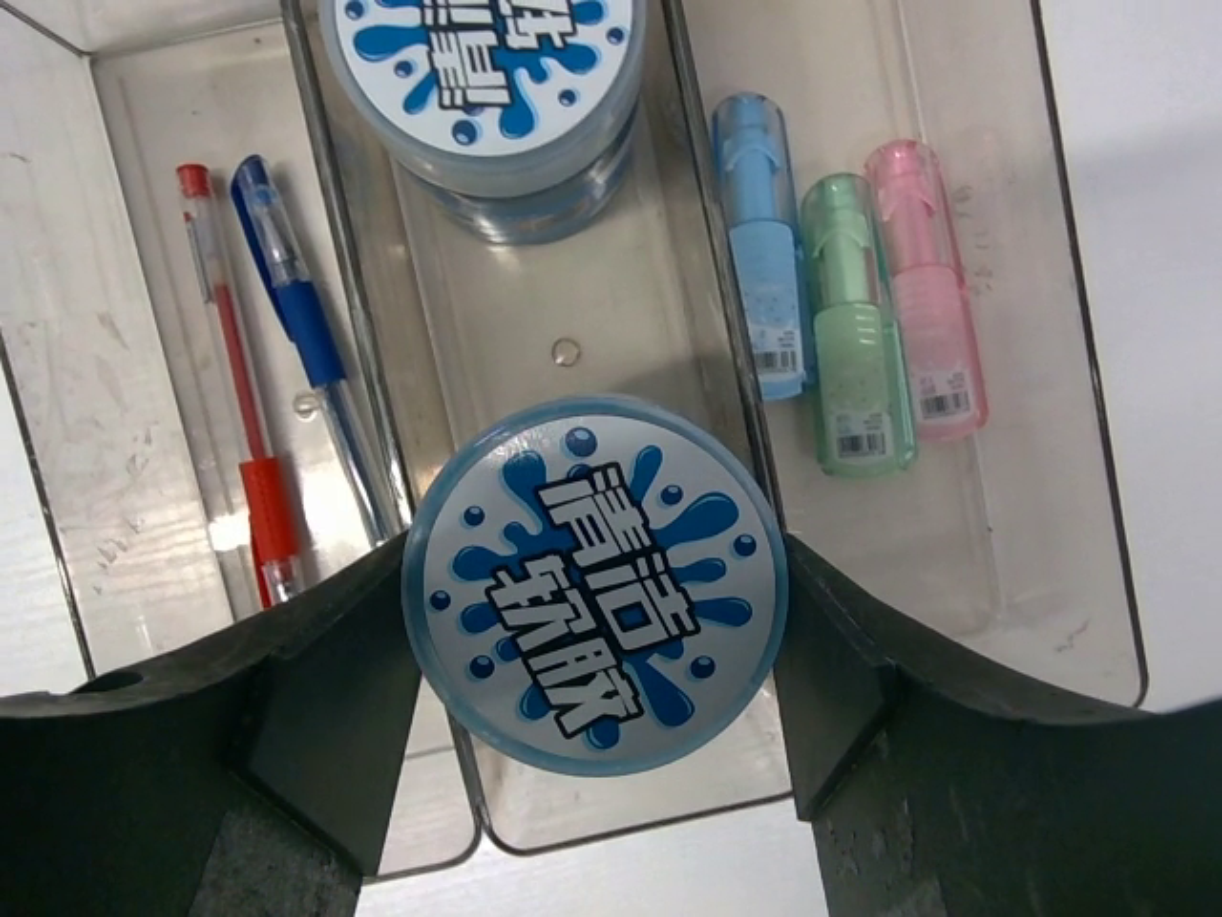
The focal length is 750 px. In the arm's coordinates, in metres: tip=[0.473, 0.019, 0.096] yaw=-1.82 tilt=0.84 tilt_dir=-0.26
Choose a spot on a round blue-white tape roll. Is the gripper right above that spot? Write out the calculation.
Round blue-white tape roll: pixel (594, 631)
Going straight down, the gripper lands at: (598, 549)
Gap right in the picture ≈ 0.000 m
Gap up in the picture ≈ -0.009 m
Picture right, in the arm's axes = (cos(yaw), sin(yaw)) = (cos(-1.82), sin(-1.82)) = (-0.247, -0.969)
Picture up, in the arm's axes = (-sin(yaw), cos(yaw)) = (0.969, -0.247)
Move = gap right × picture right + gap up × picture up = 0.000 × (-0.247, -0.969) + (-0.009) × (0.969, -0.247) = (-0.009, 0.002) m
Goal = tip + move = (0.473, 0.019) + (-0.009, 0.002) = (0.464, 0.021) m
Distance to move = √((-0.009)² + 0.002²) = 0.009 m
Lined up (within 0.02 m)? 0.009 < 0.02, so yes
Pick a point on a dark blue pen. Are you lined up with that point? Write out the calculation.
Dark blue pen: pixel (304, 337)
Going straight down, the gripper lands at: (598, 549)
Gap right in the picture ≈ -0.087 m
Gap up in the picture ≈ 0.050 m
Picture right, in the arm's axes = (cos(yaw), sin(yaw)) = (cos(-1.82), sin(-1.82)) = (-0.247, -0.969)
Picture up, in the arm's axes = (-sin(yaw), cos(yaw)) = (0.969, -0.247)
Move = gap right × picture right + gap up × picture up = -0.087 × (-0.247, -0.969) + 0.050 × (0.969, -0.247) = (0.070, 0.072) m
Goal = tip + move = (0.473, 0.019) + (0.070, 0.072) = (0.543, 0.091) m
Distance to move = √(0.070² + 0.072²) = 0.100 m
Lined up (within 0.02 m)? 0.100 ≥ 0.02, so no
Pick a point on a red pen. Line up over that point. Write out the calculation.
Red pen: pixel (237, 411)
Going straight down, the gripper lands at: (598, 549)
Gap right in the picture ≈ -0.110 m
Gap up in the picture ≈ 0.029 m
Picture right, in the arm's axes = (cos(yaw), sin(yaw)) = (cos(-1.82), sin(-1.82)) = (-0.247, -0.969)
Picture up, in the arm's axes = (-sin(yaw), cos(yaw)) = (0.969, -0.247)
Move = gap right × picture right + gap up × picture up = -0.110 × (-0.247, -0.969) + 0.029 × (0.969, -0.247) = (0.055, 0.099) m
Goal = tip + move = (0.473, 0.019) + (0.055, 0.099) = (0.528, 0.118) m
Distance to move = √(0.055² + 0.099²) = 0.113 m
Already lined up (within 0.02 m)? 0.113 ≥ 0.02, so no
